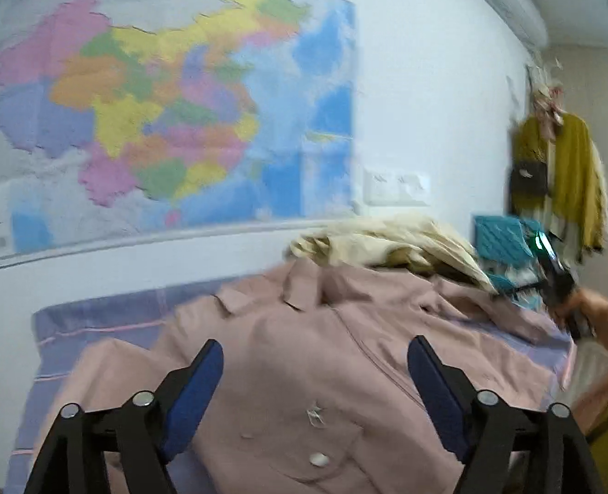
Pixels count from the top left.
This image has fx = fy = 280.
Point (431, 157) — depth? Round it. 0.77 m
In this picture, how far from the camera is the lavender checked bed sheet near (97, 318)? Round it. 0.40 m
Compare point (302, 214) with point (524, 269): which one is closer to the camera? point (302, 214)
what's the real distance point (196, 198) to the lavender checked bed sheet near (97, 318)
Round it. 0.30 m
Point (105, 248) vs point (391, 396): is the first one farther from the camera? yes
